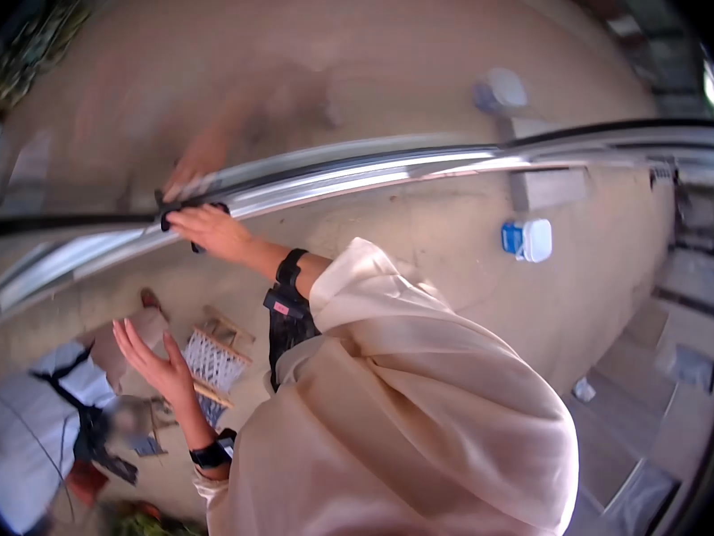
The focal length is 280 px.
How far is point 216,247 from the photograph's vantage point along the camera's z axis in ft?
1.275

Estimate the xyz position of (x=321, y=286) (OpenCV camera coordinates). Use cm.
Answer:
(-4.3, 2.3, 33.1)

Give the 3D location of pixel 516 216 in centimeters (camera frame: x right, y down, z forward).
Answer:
(104.7, -33.6, 156.7)

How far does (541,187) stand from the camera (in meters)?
1.492

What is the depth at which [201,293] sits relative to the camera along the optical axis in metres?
1.141

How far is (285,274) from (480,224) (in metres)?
1.454

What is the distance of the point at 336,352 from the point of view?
11.15 inches

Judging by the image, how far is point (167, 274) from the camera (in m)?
1.023

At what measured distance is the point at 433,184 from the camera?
1.396m

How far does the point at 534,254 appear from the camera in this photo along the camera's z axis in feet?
4.641

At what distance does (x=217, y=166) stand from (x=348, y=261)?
0.278 meters

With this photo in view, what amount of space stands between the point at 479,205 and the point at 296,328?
1332 mm

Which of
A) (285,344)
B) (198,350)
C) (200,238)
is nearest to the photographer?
(200,238)

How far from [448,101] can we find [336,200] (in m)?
0.878

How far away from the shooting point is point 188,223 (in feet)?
1.230

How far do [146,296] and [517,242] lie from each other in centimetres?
209.2

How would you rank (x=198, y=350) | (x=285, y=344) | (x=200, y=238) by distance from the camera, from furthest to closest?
(x=198, y=350) → (x=285, y=344) → (x=200, y=238)

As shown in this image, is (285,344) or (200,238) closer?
(200,238)

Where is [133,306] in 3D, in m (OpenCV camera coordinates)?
(-1.159, 0.197, 1.075)

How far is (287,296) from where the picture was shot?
39.9 cm

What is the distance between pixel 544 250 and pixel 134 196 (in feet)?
7.500

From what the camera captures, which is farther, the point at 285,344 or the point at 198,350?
the point at 198,350
